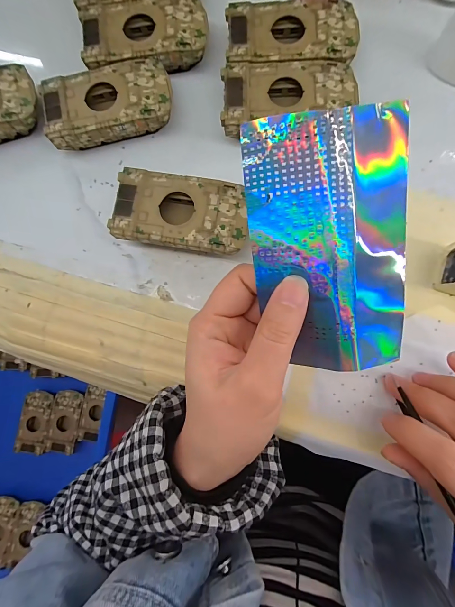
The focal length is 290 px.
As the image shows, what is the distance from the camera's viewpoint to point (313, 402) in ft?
0.67

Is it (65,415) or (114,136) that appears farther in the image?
(65,415)

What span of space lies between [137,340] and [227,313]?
86 millimetres

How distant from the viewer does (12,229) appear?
0.24 meters

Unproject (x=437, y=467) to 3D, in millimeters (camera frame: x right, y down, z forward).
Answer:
(103, 81, 145)

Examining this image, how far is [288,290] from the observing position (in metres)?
0.14

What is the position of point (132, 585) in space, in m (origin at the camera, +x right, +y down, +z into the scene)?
(-0.052, 0.154, 0.160)

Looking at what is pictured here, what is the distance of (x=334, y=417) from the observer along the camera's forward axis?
20.4cm

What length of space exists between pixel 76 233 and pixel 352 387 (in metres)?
0.24

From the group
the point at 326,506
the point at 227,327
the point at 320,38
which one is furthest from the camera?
the point at 326,506

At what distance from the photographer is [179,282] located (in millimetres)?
225

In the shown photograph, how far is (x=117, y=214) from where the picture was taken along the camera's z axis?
207mm

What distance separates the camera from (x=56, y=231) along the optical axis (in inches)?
9.25

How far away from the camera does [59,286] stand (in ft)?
0.75

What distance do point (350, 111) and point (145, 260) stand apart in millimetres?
163

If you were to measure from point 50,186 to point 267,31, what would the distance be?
0.673 ft

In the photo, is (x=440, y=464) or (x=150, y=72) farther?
(x=150, y=72)

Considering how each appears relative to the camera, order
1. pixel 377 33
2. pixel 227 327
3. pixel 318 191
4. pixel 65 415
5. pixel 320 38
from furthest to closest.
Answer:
pixel 65 415
pixel 377 33
pixel 320 38
pixel 227 327
pixel 318 191

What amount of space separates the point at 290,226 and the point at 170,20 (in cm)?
21.3

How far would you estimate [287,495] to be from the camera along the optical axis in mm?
320

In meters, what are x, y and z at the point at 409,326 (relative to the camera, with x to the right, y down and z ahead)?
(0.129, 0.016, 0.209)

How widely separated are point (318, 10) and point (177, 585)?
1.282 feet

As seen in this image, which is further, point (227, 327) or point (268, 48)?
point (268, 48)
